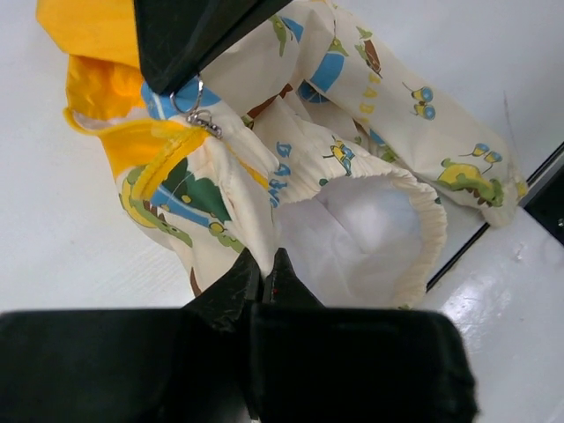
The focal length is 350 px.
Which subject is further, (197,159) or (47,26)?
(47,26)

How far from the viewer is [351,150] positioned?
8.80 inches

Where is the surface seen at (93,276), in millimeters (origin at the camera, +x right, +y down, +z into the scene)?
(-181, 59, 330)

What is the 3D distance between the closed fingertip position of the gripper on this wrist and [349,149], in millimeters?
107

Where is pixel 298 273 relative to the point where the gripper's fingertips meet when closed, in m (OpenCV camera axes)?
(0.022, 0.041, 0.187)

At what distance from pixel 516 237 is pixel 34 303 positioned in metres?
0.479

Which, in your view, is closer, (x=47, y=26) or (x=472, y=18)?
(x=47, y=26)

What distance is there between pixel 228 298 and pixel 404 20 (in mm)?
460

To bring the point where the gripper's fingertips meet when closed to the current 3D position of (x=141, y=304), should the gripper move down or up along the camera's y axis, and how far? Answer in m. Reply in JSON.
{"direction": "down", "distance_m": 0.068}

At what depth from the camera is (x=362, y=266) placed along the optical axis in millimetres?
342

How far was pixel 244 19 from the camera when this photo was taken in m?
0.120

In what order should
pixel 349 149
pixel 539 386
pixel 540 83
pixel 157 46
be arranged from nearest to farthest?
pixel 157 46 → pixel 349 149 → pixel 539 386 → pixel 540 83

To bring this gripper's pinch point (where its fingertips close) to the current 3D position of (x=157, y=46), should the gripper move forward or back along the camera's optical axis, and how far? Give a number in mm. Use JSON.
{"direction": "back", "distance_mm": 20}

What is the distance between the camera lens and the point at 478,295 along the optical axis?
337 mm

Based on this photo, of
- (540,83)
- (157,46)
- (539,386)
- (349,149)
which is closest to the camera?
(157,46)

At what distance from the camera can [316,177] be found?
0.210 m

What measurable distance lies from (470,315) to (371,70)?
25.8 centimetres

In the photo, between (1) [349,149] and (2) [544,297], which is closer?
(1) [349,149]

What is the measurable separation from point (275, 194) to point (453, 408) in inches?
7.38

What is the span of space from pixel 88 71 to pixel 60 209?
0.466 feet

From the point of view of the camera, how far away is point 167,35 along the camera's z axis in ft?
0.410

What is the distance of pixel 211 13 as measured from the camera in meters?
0.106

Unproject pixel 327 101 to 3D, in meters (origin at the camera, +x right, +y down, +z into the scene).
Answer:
(0.043, -0.108, 0.330)

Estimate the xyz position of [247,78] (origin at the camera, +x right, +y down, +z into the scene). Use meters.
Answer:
(-0.020, -0.080, 0.202)

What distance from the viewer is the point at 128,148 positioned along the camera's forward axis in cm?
24.6

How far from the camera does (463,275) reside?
1.121 feet

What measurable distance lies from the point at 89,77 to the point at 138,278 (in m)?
0.209
